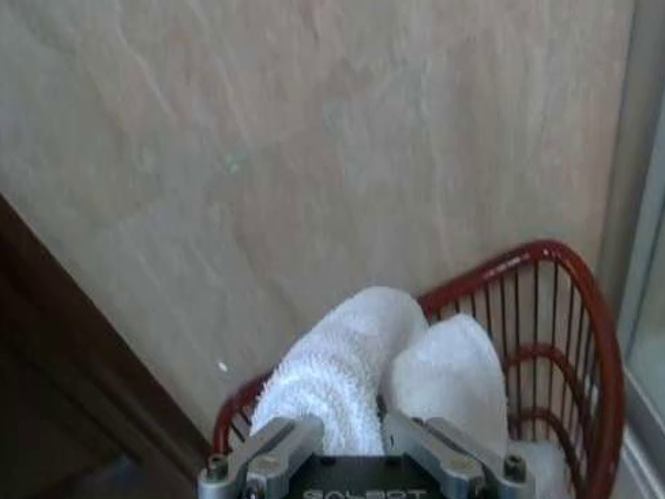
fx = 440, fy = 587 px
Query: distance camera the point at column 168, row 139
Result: That's 34.4 centimetres.
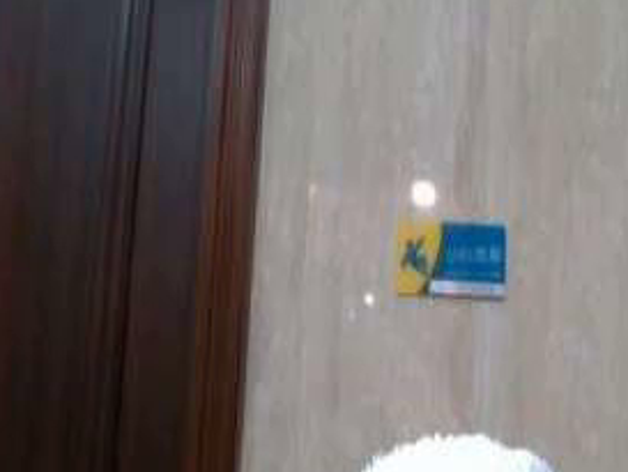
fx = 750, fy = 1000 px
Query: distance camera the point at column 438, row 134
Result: That's 85.5 centimetres.
